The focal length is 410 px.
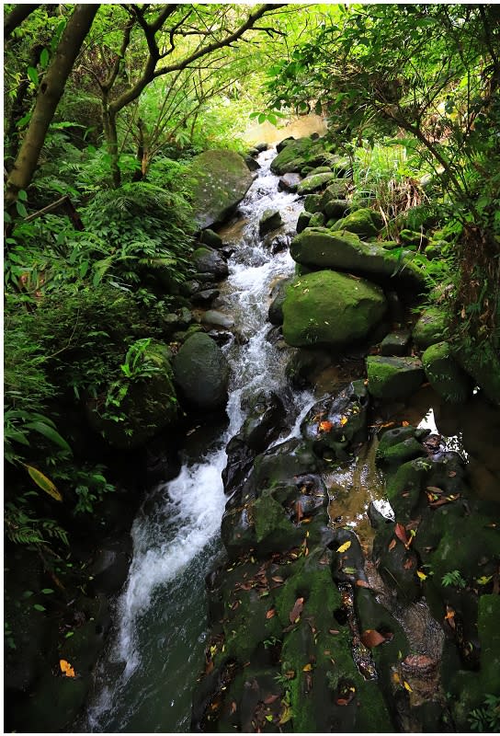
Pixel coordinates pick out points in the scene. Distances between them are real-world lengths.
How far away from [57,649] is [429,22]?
5.69 metres

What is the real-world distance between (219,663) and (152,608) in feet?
4.33

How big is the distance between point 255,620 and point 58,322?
371 cm

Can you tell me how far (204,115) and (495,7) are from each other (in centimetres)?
825

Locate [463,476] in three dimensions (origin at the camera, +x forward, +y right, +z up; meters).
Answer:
(3.78, 1.99, -1.00)

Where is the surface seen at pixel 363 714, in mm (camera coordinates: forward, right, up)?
(2783, 777, -2368)

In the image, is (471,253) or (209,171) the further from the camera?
(209,171)

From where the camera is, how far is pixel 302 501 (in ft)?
14.5

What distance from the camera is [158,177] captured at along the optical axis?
7445 mm

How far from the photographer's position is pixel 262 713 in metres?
3.07

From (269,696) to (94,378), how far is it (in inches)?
142

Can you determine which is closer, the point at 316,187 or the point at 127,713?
the point at 127,713

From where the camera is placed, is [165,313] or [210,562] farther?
[165,313]

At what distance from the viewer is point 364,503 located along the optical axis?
4316mm

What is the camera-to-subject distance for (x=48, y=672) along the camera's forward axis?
3797mm

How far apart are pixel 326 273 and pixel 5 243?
4.57 meters

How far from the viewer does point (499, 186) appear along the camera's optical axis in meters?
2.44

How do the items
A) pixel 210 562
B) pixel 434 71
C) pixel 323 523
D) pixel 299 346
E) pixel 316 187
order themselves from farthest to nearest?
pixel 316 187
pixel 299 346
pixel 210 562
pixel 323 523
pixel 434 71

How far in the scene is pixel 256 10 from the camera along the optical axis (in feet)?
14.7

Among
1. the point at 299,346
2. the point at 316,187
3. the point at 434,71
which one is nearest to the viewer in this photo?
the point at 434,71

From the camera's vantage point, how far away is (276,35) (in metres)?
5.86

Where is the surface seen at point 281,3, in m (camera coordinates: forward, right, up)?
(4.16, 0.32, 3.73)

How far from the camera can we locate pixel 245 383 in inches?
263
